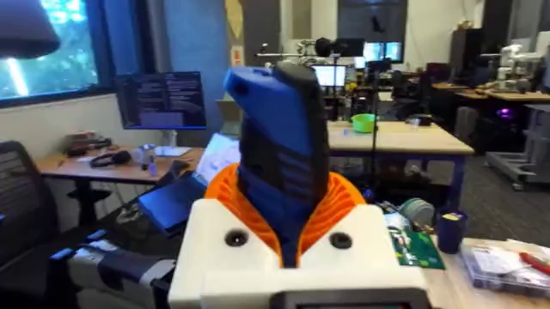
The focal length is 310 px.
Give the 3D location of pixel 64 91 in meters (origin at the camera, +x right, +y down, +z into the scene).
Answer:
(-1.688, -0.462, 2.465)

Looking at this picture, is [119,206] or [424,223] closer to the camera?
[424,223]

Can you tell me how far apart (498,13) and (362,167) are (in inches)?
168.99

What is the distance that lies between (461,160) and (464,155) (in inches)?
1.60

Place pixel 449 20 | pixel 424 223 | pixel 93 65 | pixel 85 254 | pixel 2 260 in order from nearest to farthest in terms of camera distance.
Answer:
pixel 85 254, pixel 424 223, pixel 2 260, pixel 93 65, pixel 449 20

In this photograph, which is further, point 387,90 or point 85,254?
point 387,90

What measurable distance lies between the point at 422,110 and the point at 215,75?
443.2cm

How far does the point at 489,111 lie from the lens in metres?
4.552

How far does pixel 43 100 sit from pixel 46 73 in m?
0.271

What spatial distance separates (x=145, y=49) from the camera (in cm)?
300.3

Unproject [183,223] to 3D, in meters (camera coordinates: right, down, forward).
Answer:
(-0.321, 0.249, 1.060)

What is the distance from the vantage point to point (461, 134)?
4580mm

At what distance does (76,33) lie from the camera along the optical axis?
262.7 cm

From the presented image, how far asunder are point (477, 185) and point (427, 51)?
3.990 m

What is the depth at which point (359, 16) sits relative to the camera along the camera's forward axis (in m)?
6.201

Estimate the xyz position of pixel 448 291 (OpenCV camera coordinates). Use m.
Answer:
(0.368, 0.308, 0.681)

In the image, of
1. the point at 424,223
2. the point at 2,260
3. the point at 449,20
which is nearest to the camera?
the point at 424,223

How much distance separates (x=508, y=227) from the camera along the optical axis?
2465mm

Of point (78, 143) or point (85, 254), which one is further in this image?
point (78, 143)

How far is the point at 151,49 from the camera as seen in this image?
2.976 metres

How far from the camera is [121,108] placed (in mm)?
2123

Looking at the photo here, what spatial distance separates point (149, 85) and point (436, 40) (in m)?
6.025

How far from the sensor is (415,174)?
2547 mm
